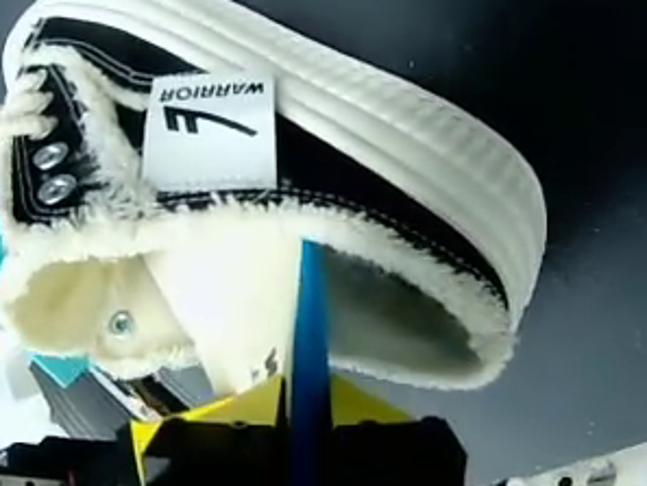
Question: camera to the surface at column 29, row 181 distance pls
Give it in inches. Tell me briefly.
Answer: The camera is 4.3 in from the surface at column 29, row 181.

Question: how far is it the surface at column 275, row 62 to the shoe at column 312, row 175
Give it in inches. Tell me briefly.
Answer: Straight line: 1.6 in.

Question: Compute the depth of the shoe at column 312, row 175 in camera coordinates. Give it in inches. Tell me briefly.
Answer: Roughly 4.3 in from the viewpoint.

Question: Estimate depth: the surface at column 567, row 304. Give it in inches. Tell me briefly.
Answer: 5.8 in from the camera.

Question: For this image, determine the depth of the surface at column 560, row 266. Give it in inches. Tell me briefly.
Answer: Depth: 5.5 in.

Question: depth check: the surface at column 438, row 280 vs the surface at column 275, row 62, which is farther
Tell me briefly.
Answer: The surface at column 275, row 62 sits farther back.

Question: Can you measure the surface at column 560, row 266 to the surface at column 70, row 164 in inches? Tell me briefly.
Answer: Straight line: 6.1 in.

